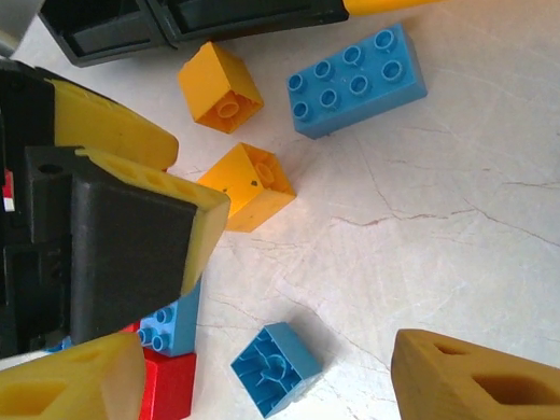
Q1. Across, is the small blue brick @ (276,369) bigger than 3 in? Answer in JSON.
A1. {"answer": false}

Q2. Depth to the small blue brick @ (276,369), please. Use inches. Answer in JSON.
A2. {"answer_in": 8.5}

